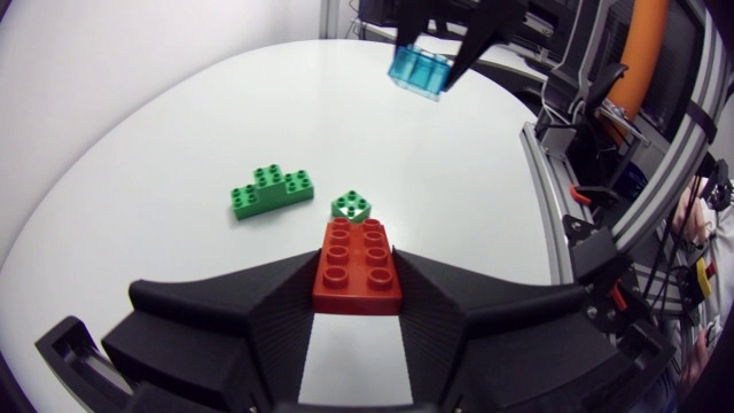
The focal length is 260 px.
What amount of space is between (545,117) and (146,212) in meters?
0.655

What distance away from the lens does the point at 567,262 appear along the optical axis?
0.213 m

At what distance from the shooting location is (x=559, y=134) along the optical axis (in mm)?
346

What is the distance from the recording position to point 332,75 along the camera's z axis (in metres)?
0.602

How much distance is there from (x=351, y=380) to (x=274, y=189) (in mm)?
202

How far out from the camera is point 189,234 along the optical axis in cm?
25.1

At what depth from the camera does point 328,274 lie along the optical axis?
0.300 ft

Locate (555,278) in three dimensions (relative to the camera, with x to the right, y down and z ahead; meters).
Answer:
(0.238, 0.108, 0.226)

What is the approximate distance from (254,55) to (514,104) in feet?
2.644

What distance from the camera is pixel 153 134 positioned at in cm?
38.6

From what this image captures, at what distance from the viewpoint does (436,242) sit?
0.273 metres

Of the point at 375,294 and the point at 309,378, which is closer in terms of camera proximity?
the point at 375,294

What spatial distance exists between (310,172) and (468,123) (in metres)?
0.341

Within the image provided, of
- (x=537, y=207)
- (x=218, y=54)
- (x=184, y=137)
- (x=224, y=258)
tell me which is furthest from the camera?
(x=218, y=54)

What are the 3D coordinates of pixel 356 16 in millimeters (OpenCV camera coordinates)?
(8, -1019, 1329)

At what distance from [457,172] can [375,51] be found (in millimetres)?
627

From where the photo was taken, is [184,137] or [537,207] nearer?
[537,207]

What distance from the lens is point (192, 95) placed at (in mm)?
505

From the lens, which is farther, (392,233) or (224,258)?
(392,233)

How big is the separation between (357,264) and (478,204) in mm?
274

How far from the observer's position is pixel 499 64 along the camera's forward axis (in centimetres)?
99.2

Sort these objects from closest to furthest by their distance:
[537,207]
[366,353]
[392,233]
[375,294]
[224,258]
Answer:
[375,294] → [366,353] → [224,258] → [392,233] → [537,207]

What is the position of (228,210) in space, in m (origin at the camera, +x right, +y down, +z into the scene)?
(-0.149, 0.028, 0.282)
